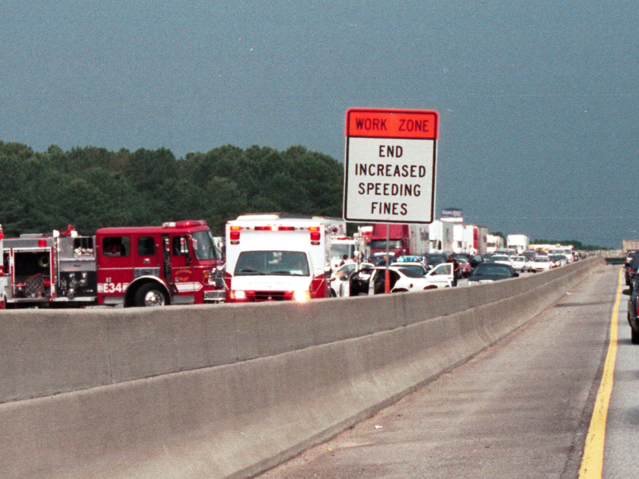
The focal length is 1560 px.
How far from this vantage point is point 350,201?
24.5 meters

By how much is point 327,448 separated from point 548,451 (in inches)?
80.3

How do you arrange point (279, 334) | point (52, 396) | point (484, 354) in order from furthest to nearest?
point (484, 354) > point (279, 334) > point (52, 396)

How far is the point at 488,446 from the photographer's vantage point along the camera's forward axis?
44.3 ft

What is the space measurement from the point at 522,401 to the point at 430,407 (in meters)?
1.08

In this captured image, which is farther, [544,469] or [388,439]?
[388,439]

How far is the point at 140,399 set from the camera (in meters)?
9.73

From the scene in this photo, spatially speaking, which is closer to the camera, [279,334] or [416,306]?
[279,334]

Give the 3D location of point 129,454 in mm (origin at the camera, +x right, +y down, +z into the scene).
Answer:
(-1150, 1305, 9419)

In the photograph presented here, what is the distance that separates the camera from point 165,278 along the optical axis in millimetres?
44607

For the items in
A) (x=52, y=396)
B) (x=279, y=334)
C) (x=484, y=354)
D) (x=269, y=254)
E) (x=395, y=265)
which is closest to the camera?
(x=52, y=396)

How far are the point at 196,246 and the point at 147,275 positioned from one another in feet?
5.45

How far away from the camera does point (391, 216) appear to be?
2449cm

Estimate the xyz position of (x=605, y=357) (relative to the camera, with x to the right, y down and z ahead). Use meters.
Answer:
(4.82, 2.00, 27.20)

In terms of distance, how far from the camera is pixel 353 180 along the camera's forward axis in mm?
24364

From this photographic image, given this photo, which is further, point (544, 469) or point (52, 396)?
point (544, 469)

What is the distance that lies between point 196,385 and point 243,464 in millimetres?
1018

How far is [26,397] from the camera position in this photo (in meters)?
8.01

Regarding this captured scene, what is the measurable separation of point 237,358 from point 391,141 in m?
12.7

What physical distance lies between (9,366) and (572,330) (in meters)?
30.9

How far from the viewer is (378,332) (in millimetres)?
19467

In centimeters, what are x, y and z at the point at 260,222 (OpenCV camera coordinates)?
(-162, -46, 4315)

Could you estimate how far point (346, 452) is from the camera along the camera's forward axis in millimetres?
13634
